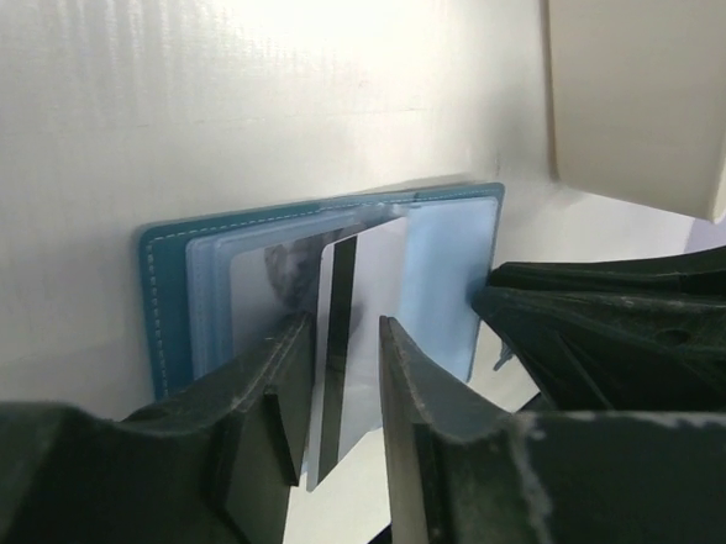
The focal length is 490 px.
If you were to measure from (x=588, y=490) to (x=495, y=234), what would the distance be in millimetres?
198

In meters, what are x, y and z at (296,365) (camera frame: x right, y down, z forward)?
(-0.016, 0.023, 0.117)

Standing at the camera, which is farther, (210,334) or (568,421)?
(210,334)

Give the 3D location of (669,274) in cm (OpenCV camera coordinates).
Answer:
(11.0, 0.1, 17.3)

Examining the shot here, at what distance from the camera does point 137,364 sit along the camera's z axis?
0.413ft

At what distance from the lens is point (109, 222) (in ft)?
0.359

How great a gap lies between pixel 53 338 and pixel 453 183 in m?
0.152

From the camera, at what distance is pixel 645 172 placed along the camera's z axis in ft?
0.731

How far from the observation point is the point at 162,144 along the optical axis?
11.2cm

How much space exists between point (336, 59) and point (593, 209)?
0.255m

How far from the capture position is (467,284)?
214 millimetres

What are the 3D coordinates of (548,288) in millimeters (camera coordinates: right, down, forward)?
(78, 6, 203)

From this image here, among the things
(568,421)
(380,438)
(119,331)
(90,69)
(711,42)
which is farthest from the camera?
(380,438)

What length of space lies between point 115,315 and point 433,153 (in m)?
0.125

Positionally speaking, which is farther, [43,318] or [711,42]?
[711,42]

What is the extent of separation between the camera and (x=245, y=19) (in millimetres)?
117

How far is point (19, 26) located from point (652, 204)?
25.0 cm

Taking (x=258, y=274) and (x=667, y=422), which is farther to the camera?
(x=258, y=274)

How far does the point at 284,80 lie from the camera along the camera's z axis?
130 millimetres

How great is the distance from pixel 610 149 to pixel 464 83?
0.090 m

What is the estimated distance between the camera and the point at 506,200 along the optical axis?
0.240m

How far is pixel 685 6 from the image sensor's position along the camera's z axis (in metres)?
0.170

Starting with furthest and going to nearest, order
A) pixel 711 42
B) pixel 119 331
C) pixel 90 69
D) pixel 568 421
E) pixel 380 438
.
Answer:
1. pixel 380 438
2. pixel 711 42
3. pixel 119 331
4. pixel 90 69
5. pixel 568 421
